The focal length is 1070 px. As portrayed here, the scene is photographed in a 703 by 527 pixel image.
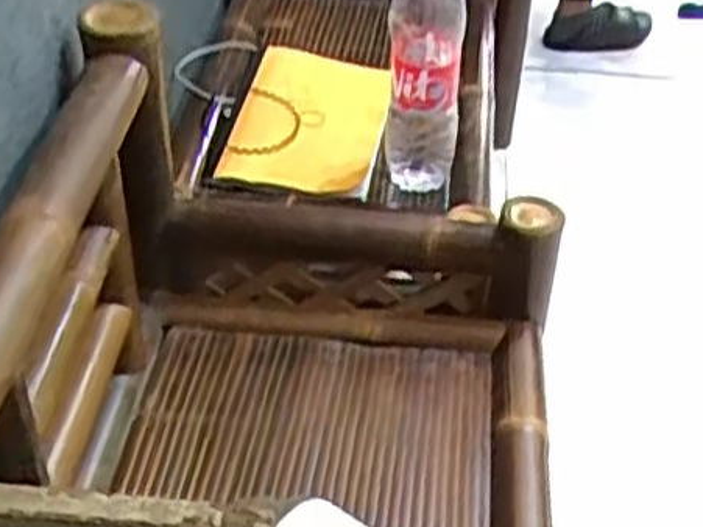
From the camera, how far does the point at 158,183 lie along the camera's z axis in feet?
3.957

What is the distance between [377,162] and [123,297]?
0.413 meters

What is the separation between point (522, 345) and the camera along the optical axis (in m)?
1.188

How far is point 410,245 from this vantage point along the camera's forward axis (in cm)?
124.1

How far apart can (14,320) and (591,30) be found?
180.3cm

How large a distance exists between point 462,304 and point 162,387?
353mm

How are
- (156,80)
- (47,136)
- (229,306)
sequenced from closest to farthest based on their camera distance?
(47,136) < (156,80) < (229,306)

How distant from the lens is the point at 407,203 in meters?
1.414

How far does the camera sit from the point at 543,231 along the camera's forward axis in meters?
1.171

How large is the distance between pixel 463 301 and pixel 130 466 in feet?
1.371

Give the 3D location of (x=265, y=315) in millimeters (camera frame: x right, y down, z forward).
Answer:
(-98, 60, 1252)

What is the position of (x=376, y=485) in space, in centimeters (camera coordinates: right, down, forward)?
(2.5, 21.7, 105.3)

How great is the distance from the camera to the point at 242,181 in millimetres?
1389

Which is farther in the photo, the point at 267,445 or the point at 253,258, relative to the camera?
the point at 253,258

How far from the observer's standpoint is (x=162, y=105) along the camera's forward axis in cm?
118.7

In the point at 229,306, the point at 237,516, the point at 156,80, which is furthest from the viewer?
the point at 229,306

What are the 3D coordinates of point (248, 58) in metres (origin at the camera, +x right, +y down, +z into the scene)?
(-0.154, -0.309, 1.623)

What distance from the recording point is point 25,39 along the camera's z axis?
0.999 meters

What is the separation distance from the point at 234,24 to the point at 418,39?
59.8 centimetres

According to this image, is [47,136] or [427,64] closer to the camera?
[47,136]

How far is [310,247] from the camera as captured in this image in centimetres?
127.3

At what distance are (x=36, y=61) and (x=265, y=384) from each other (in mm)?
416

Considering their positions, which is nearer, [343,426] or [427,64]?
[343,426]
